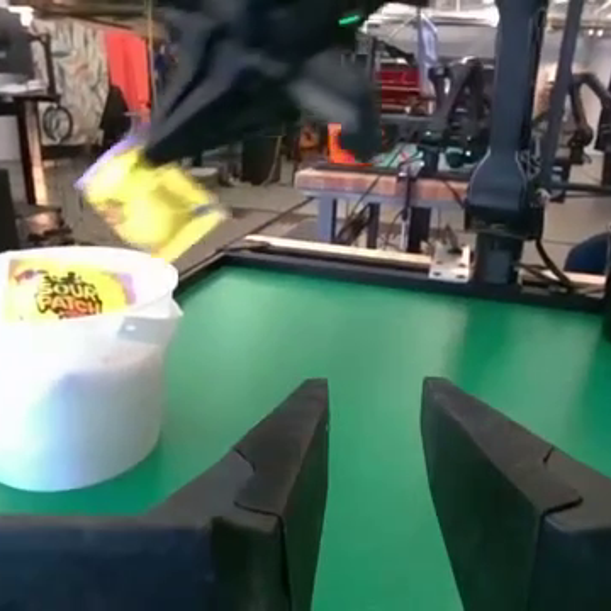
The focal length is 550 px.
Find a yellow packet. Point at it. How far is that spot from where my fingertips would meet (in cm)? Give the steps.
Where the fingertips would meet: at (382, 407), depth ≈ 11.0 cm
Yellow packet: at (151, 194), depth ≈ 30.2 cm
Forward = object depth − fingertip depth = 30.2 − 11.0 = 19.2 cm
Right of the fingertips ≈ -10.9 cm
Down from the fingertips ≈ -8.3 cm
Straight-line distance = √(forward² + right² + down²) = √(19.2² + (-10.9)² + (-8.3)²) = 23.6 cm
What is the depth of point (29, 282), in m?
0.333
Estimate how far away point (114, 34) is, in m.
4.834
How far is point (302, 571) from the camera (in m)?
0.073
